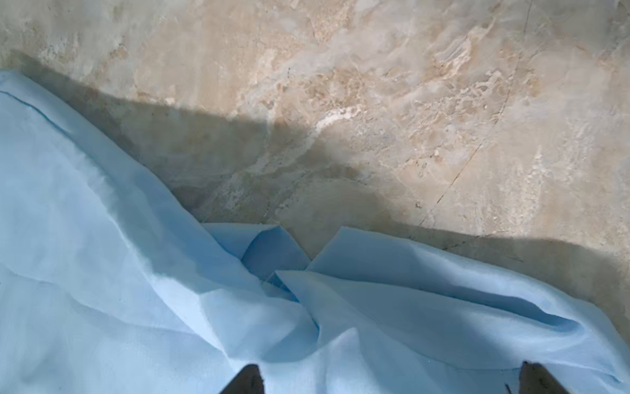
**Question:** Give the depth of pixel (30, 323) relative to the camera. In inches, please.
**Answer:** 14.7 inches.

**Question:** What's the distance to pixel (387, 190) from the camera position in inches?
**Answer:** 9.2 inches.

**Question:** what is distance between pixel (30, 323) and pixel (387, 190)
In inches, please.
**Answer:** 13.2 inches.

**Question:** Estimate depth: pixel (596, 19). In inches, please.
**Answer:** 6.9 inches.

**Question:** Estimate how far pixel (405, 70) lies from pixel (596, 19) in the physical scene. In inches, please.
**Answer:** 4.5 inches.

